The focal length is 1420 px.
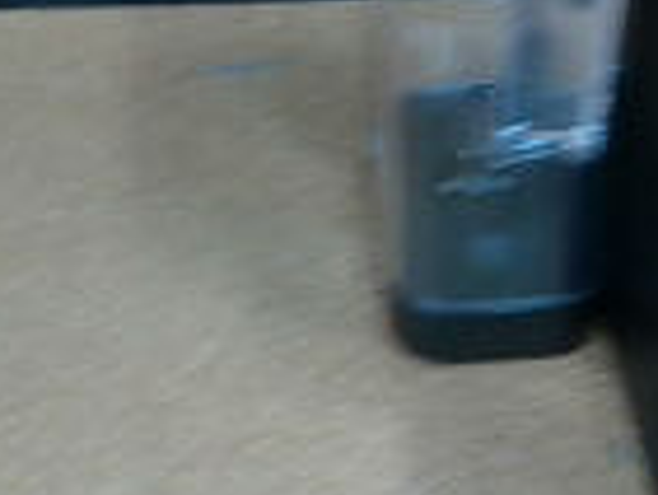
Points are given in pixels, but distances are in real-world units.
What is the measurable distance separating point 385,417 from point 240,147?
14.7cm

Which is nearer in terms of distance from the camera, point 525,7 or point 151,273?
point 525,7

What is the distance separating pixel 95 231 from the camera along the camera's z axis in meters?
0.559

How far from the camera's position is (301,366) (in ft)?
1.681

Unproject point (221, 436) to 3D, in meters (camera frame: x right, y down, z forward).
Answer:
(-0.036, 0.064, 0.493)

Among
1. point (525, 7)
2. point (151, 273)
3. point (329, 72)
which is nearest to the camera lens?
point (525, 7)

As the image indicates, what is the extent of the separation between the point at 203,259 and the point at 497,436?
0.135 metres

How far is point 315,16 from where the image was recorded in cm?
64.3

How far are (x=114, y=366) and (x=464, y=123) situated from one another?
164 mm

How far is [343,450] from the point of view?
488mm

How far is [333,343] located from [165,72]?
6.44 inches

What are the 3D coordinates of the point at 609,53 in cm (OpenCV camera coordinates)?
(7.0, -4.9, 35.5)

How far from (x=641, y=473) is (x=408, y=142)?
0.463ft

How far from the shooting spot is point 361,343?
51.9cm

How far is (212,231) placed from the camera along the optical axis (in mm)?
557

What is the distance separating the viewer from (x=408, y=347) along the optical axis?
0.511 metres

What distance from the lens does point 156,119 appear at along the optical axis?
60.0cm

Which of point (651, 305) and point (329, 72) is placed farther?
point (329, 72)

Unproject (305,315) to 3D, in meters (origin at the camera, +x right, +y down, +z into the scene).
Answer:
(-0.009, 0.025, 0.528)

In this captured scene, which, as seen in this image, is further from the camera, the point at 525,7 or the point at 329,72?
the point at 329,72

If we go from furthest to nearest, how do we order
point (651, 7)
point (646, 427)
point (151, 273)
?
1. point (151, 273)
2. point (646, 427)
3. point (651, 7)

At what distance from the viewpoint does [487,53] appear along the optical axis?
0.374 meters

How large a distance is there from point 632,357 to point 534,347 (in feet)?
0.134
